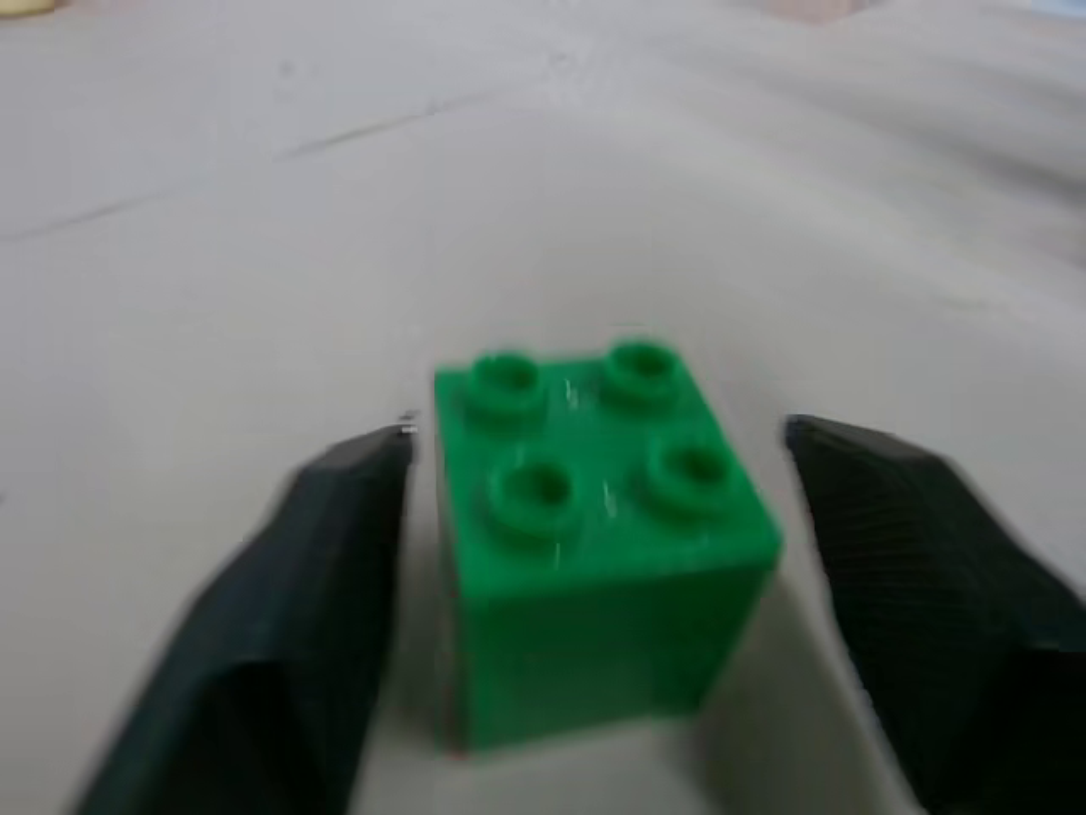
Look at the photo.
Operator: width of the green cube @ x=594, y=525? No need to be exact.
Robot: around 3 centimetres
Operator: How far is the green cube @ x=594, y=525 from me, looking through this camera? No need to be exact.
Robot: around 7 centimetres
